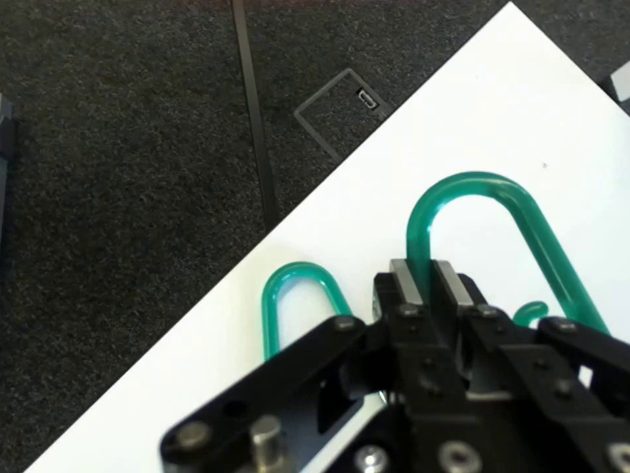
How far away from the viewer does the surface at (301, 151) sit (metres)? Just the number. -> 1.104
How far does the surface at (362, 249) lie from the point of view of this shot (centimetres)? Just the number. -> 28.3
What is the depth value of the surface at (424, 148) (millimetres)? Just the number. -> 307
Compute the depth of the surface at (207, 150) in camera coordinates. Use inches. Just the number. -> 41.8
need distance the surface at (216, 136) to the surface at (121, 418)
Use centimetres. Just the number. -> 90.8
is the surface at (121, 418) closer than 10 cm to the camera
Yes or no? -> no
